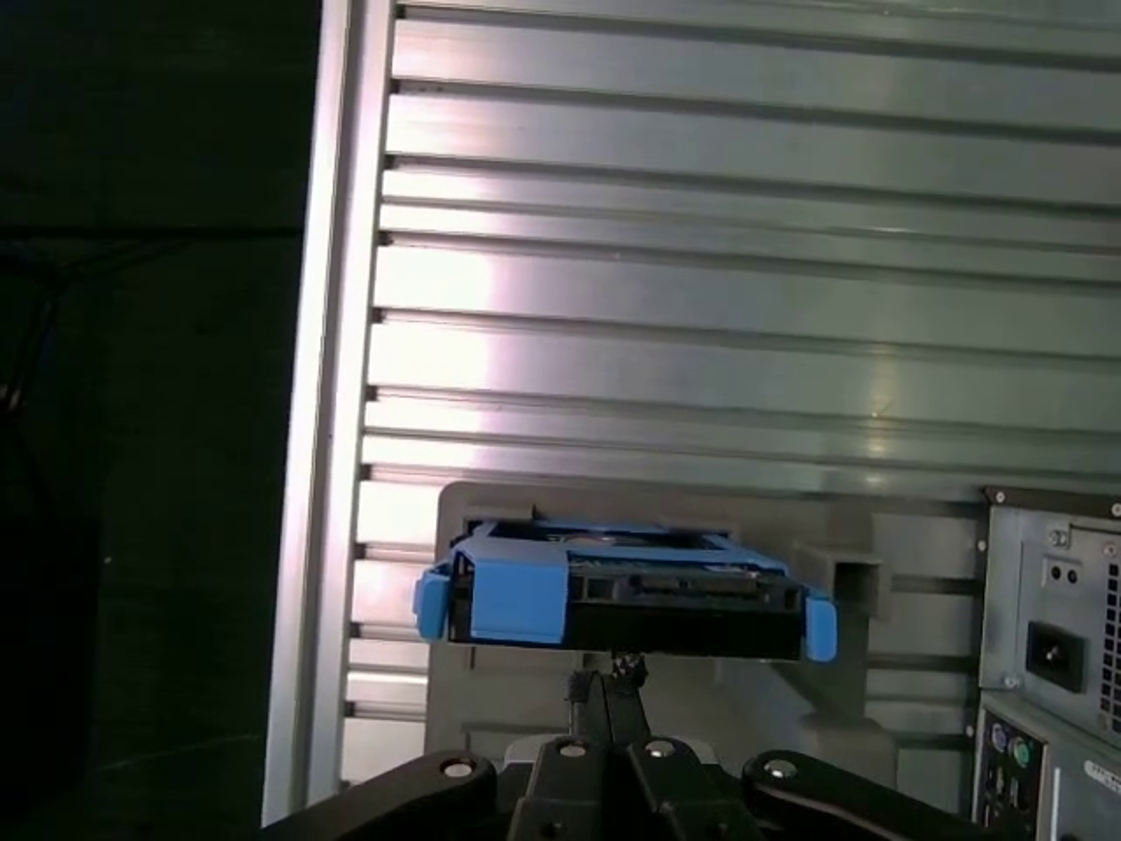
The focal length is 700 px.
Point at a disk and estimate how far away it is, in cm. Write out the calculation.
Location: (622, 587)
Endpoints: (422, 577), (836, 601)
Apparent size = sqrt((836 - 422)^2 + (601 - 577)^2) = 415 px
Real size: about 11.2 cm
Depth = focal length * real size / apparent size = 700 * 11.2 / 415 = 18.9 cm
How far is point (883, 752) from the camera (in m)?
0.204
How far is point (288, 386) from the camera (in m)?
1.104
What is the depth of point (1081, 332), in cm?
35.5
